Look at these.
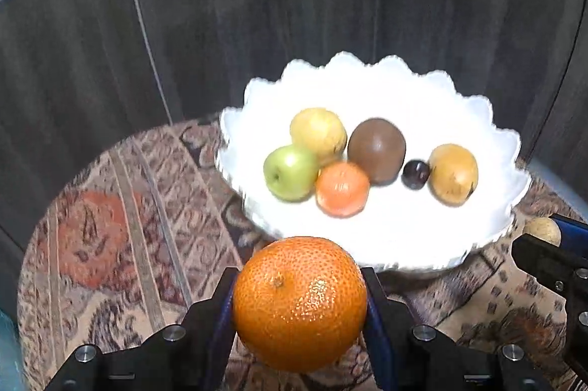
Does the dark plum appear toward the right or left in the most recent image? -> Right.
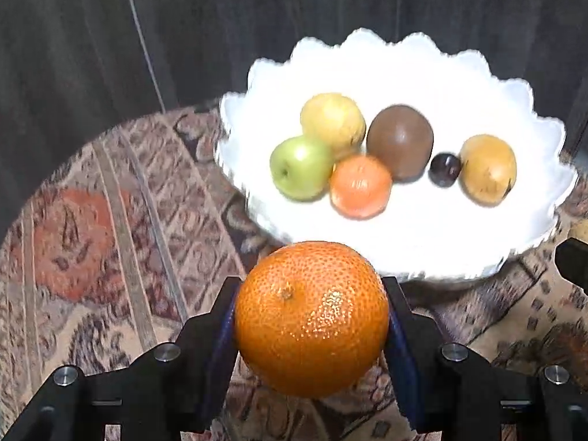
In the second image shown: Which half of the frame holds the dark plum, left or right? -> Right.
